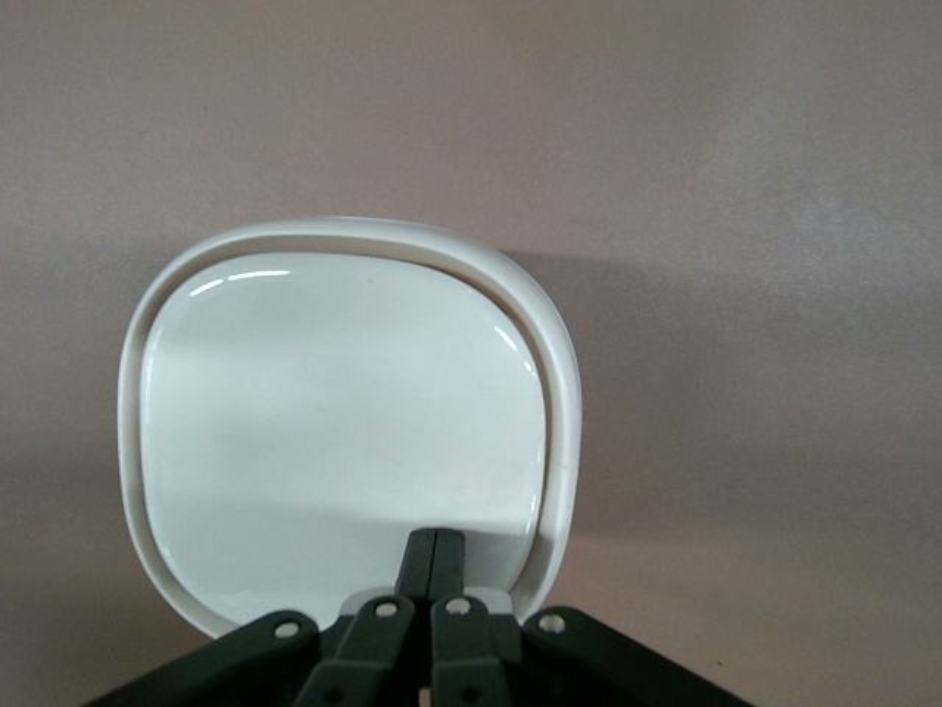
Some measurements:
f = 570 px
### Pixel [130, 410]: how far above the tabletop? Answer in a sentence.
It's 136 millimetres up.

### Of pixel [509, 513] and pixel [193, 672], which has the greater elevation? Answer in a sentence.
Pixel [193, 672] is higher.

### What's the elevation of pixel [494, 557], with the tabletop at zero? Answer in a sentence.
It's 135 millimetres up.

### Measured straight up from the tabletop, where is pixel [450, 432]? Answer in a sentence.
Its height is 137 millimetres.

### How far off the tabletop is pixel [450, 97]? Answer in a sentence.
Its height is 0 millimetres.

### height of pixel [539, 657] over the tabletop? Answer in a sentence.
Its height is 189 millimetres.

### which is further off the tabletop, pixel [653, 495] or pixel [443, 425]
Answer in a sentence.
It's pixel [443, 425].

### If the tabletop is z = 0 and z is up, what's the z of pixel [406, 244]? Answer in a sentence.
Its height is 137 millimetres.

